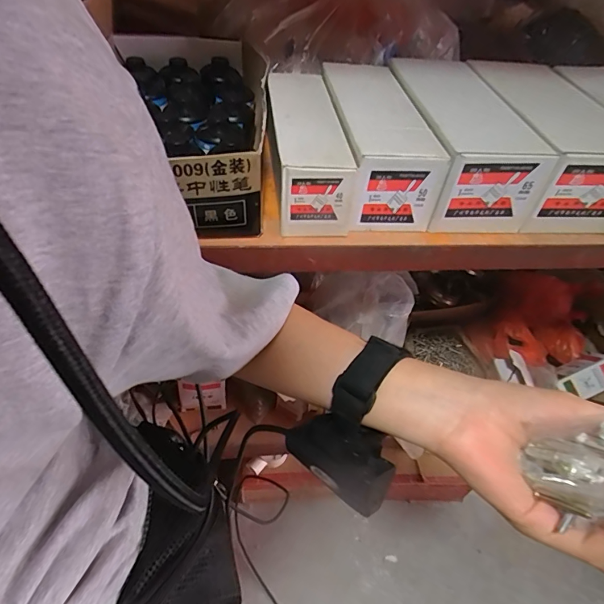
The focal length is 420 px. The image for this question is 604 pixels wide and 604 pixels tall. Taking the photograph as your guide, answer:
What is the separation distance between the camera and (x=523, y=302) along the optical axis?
76.9 centimetres

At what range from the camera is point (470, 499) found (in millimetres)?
922

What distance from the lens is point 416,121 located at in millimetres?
399

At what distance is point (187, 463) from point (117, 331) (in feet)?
0.959

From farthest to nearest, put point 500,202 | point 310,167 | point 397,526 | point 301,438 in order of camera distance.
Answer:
point 397,526
point 500,202
point 310,167
point 301,438

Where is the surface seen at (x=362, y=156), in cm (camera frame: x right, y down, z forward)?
(4.9, -11.8, 34.2)

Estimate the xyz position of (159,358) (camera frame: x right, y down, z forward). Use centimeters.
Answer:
(-6.5, 2.6, 19.3)

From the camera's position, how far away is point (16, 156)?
11.6cm

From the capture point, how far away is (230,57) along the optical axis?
498 mm

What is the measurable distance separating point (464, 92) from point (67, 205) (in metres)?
0.462

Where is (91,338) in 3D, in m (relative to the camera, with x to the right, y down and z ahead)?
(-0.079, 0.014, 0.158)

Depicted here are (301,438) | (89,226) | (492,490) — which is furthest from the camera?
(301,438)

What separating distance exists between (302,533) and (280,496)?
0.285 ft

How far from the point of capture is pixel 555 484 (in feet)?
0.696

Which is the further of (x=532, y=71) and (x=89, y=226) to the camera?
(x=532, y=71)

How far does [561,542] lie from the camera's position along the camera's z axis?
207 millimetres

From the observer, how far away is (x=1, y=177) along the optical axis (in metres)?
0.114

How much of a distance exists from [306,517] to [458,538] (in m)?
0.317

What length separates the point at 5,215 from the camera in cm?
11.8

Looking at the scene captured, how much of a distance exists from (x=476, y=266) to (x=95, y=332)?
1.133ft

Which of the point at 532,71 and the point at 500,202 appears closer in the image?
the point at 500,202

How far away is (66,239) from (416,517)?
965 millimetres

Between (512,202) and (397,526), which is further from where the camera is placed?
(397,526)
